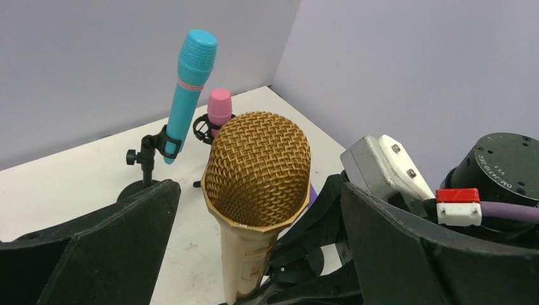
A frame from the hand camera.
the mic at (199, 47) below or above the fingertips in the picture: above
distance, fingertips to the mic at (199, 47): 24.1 cm
